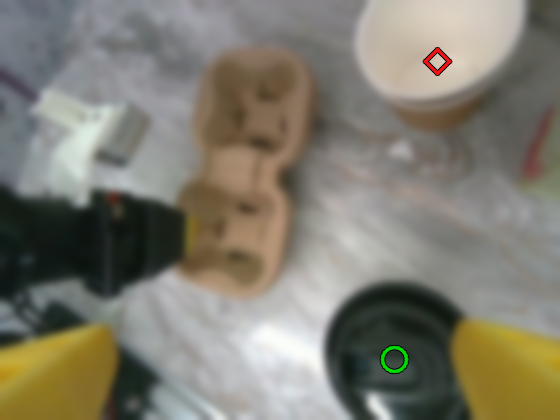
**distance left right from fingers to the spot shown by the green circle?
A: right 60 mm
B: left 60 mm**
A

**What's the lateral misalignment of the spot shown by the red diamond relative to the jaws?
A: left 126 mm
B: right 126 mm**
B

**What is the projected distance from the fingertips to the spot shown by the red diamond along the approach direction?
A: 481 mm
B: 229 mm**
B

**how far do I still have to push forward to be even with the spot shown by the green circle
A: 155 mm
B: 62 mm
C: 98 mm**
B

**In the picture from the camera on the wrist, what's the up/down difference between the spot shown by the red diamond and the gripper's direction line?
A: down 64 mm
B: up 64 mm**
B

